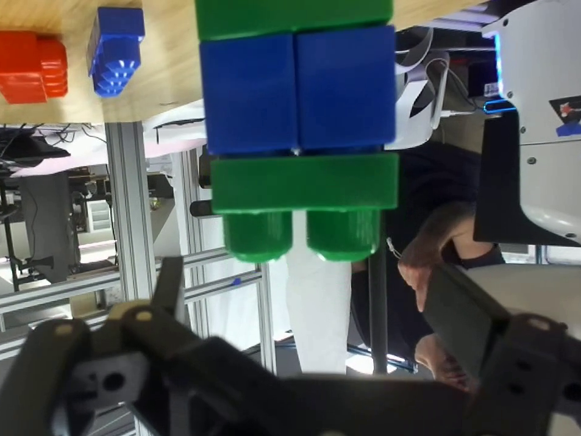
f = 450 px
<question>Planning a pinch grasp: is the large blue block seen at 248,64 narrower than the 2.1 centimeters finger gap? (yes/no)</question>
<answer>No</answer>
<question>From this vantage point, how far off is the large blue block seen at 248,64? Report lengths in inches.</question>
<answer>Around 6.0 inches</answer>
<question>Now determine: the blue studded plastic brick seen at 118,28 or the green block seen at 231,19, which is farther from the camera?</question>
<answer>The blue studded plastic brick</answer>
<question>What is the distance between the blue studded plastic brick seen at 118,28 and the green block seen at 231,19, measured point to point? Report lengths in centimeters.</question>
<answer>Around 18.7 centimeters</answer>
